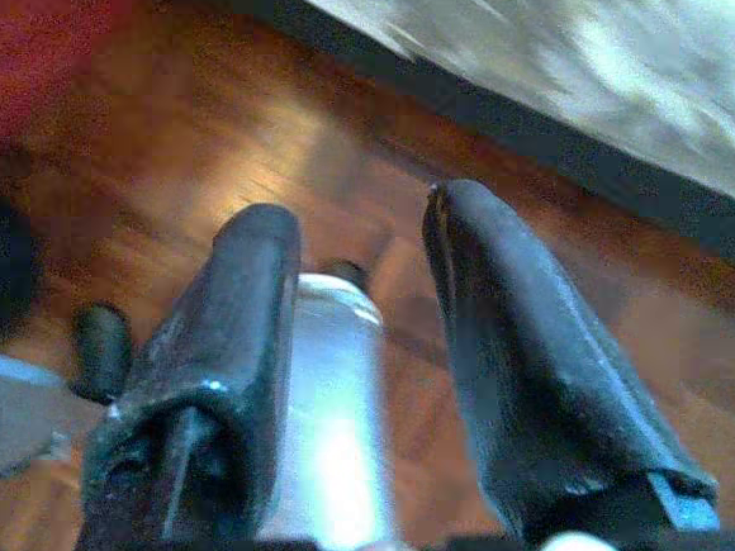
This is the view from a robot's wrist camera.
Q1. Tell me how far into the scene the surface at <491, 84> sits, measured from the camera. A rough figure will do.
A1. I'd say 17 inches.

Q2. Tell me how far into the scene the surface at <485, 214> sits, measured from the camera. A rough figure will do.
A2. I'd say 3 inches.

Q3. Tell me how far into the scene the floor @ <266, 138> sits, measured from the camera. A rough figure will do.
A3. I'd say 25 inches.

Q4. Tell me how far into the scene the surface at <635, 153> sits, measured from the camera. A rough figure will do.
A4. I'd say 17 inches.

Q5. Tell me how far into the scene the surface at <531, 89> sits, measured from the camera. A rough figure will do.
A5. I'd say 16 inches.

Q6. Tell me how far into the scene the surface at <243, 185> sits, measured from the camera. A rough figure will do.
A6. I'd say 25 inches.

Q7. How much further from the lens than the surface at <574, 530> is the surface at <183, 212>? A rough figure will do.
A7. It's 23 inches deeper.

